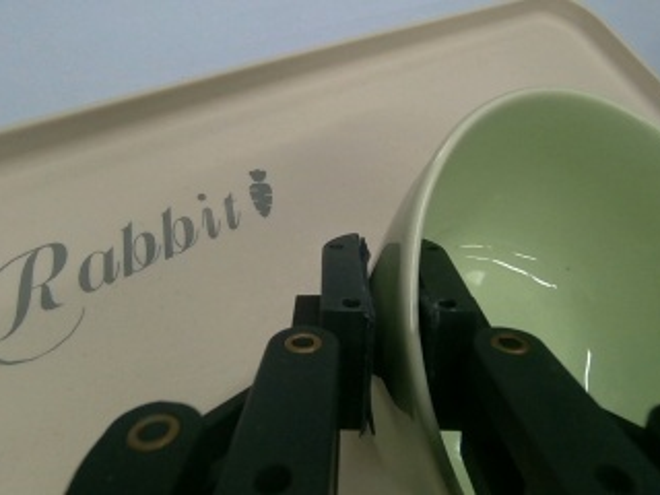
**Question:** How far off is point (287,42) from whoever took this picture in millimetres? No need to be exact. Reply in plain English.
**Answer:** 208 millimeters.

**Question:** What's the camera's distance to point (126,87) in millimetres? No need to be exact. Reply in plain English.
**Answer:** The camera is 173 millimeters from point (126,87).

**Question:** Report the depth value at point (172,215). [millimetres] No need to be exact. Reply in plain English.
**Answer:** 153 millimeters, roughly.

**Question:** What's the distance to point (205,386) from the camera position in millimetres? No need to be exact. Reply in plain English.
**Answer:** About 133 millimeters.

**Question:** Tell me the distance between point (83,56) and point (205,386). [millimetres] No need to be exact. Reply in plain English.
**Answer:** About 135 millimeters, straight-line.

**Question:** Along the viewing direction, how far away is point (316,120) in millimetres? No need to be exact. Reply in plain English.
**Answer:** Maybe 190 millimeters.

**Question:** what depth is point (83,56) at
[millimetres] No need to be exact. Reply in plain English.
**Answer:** Its depth is about 173 millimeters.

